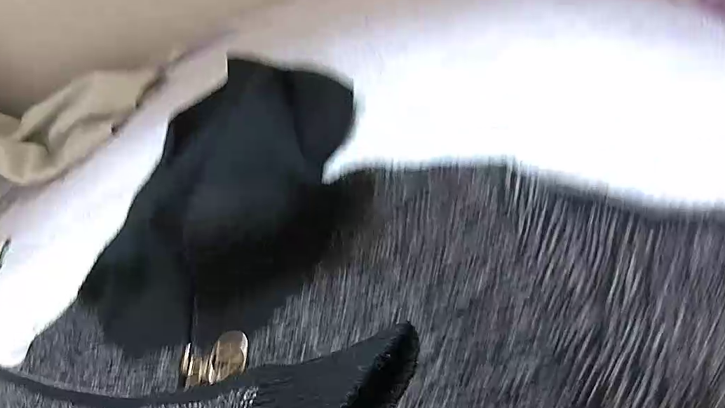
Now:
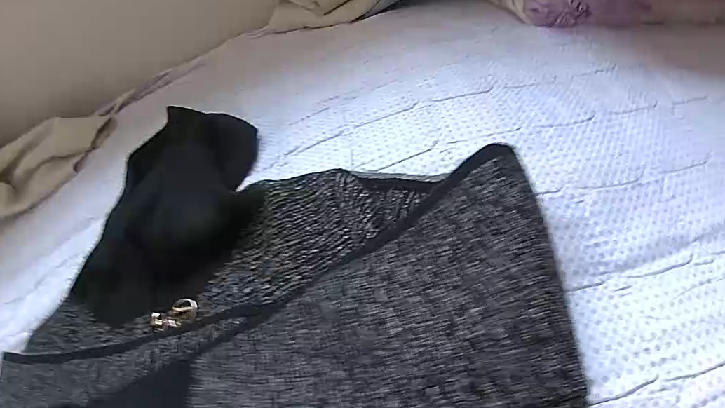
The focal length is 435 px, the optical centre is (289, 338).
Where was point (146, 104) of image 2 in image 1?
[205, 58]
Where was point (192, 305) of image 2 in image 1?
[243, 346]
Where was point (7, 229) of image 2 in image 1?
[34, 197]
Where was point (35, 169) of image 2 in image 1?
[70, 129]
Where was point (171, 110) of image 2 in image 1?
[232, 64]
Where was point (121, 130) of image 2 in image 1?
[171, 86]
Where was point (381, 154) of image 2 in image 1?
[548, 145]
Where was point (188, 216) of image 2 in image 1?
[246, 207]
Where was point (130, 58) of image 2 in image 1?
[188, 7]
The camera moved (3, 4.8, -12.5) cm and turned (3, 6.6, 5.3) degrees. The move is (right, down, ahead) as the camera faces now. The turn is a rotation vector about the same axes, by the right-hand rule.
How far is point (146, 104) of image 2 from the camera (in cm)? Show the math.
In image 1: (205, 58)
Lens distortion: too large to triangulate
Depth by eye ≈ 66.6 cm
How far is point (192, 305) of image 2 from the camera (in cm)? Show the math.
In image 1: (243, 346)
Lens distortion: small
With the camera's turn undone = (243, 346) rotated by (-3, -6.6, -5.3) degrees = (193, 376)
Parallax in y = 376 - 305 = 71 px
Pixels from centre = 376 - 338 = 38 px
Depth = (focal length × move down - pixels from centre × move ahead) / parallax = (435 × 4.8 - 38 × (-12.5)) / 71 = (2088 - (-475)) / 71 = 2563 / 71 = 36.1 cm
